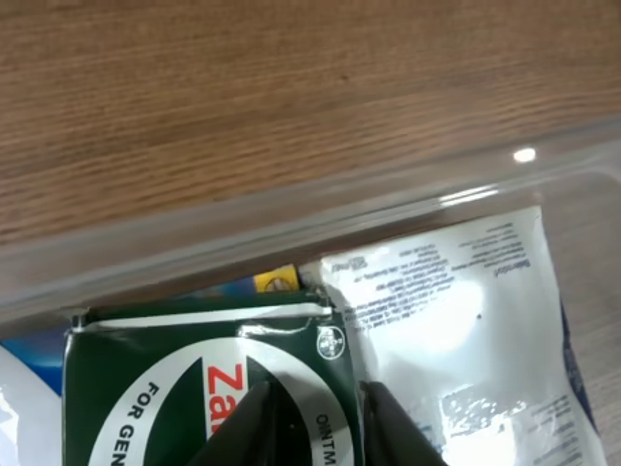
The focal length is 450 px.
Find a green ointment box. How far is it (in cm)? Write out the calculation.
Location: (166, 360)
Endpoints: (64, 392), (354, 392)
Size in pixels = 354 - 64 = 290 px
Real size ≈ 5.6 cm
Distance from the camera = focal length * real size / size in pixels = 450 * 5.6 / 290 = 8.7 cm
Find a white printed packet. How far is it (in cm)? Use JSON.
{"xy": [446, 293], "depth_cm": 12.1}
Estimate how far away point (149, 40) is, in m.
0.150
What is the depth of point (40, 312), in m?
0.132
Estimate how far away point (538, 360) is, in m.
0.129
